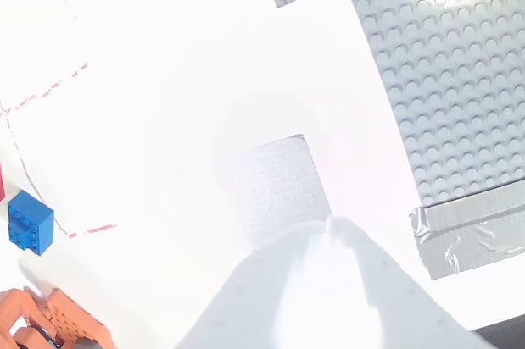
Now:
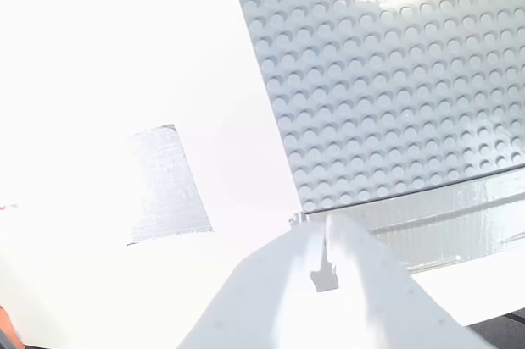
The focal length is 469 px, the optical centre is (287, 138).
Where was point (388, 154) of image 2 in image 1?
[494, 148]
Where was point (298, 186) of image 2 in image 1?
[418, 183]
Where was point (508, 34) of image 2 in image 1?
out of view
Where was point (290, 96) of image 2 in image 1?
[409, 102]
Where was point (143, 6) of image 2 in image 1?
[266, 25]
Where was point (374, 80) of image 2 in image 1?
[479, 82]
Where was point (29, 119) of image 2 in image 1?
[147, 137]
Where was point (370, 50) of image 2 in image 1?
[474, 56]
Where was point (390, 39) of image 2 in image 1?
[490, 46]
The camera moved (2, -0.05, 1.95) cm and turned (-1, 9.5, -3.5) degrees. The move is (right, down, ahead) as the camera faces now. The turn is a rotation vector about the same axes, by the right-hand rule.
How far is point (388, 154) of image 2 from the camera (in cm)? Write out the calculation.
Match in image 1: (494, 148)
Lens distortion: too large to triangulate
Depth by eye ≈ 19.2 cm
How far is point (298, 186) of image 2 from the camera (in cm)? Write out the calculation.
Match in image 1: (418, 183)
Lens distortion: too large to triangulate
Depth by eye ≈ 20.2 cm
